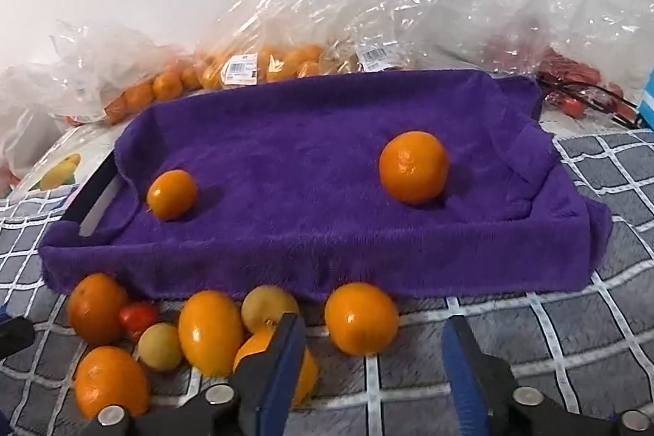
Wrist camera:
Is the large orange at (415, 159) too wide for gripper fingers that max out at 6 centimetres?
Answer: No
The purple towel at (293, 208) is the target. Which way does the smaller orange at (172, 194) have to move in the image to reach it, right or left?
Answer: Right
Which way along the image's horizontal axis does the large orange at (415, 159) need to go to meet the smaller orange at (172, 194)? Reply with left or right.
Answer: Left
